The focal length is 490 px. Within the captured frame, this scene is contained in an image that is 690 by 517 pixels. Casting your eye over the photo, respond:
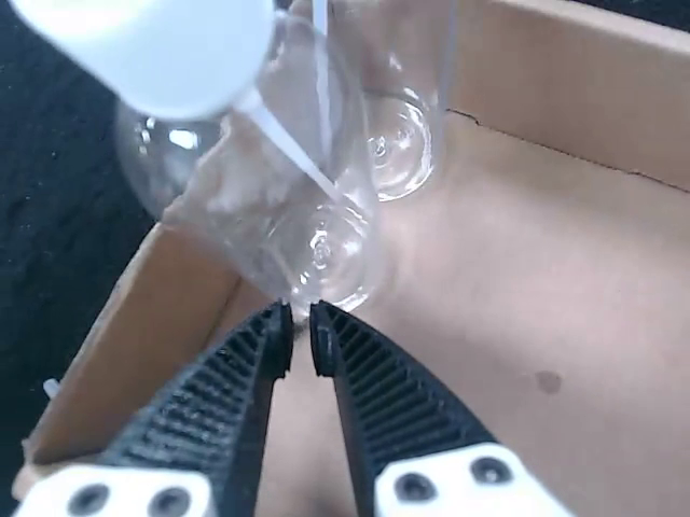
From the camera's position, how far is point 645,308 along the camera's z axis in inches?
5.52

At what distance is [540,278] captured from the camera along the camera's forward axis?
0.148m

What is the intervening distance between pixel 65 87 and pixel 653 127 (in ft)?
0.680

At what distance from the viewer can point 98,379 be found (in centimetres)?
12.1

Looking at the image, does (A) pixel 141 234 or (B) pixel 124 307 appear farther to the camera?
(A) pixel 141 234

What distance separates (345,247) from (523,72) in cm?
7.2

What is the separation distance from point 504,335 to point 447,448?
70mm

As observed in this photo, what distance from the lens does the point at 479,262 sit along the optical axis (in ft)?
0.499

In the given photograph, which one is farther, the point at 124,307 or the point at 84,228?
the point at 84,228

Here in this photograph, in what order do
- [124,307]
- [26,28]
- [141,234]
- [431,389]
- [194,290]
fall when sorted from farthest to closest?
[26,28]
[141,234]
[194,290]
[124,307]
[431,389]

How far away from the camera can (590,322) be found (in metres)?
0.142

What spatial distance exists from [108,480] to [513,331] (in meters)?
0.112

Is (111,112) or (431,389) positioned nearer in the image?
(431,389)

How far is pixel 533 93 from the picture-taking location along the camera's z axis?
0.451 feet

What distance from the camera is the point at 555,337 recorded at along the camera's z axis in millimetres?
143

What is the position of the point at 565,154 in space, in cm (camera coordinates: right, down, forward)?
(7.2, -3.1, 15.5)

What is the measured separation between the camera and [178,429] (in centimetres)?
8.9

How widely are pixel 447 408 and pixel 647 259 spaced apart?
9.2 centimetres

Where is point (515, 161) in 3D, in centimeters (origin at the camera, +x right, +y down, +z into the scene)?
(5.7, -2.9, 15.8)

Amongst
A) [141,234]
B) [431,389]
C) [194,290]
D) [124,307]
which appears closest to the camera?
[431,389]

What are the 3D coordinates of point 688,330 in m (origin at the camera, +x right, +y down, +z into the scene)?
(0.098, 0.022, 0.137)

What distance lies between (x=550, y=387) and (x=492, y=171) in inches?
2.67

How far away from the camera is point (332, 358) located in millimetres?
110
